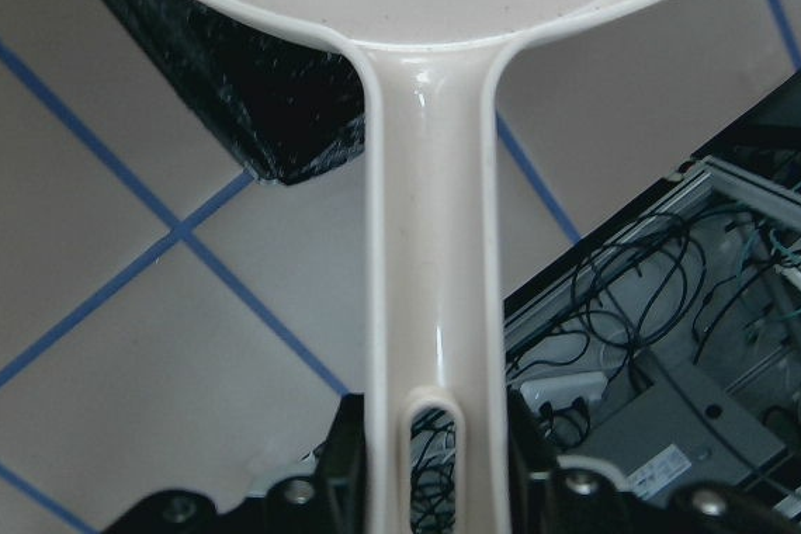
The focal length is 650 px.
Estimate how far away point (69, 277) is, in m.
0.482
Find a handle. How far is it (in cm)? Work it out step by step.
Location: (434, 319)
Edges: (369, 292), (500, 290)
Apparent size = √((500 − 369)² + (292 − 290)²) = 131 px
Physical size ≈ 2.9 cm
Distance = focal length × physical size ÷ apparent size = 650 × 2.9 ÷ 131 = 14.4 cm
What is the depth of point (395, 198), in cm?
15.7
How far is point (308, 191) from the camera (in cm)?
49.8
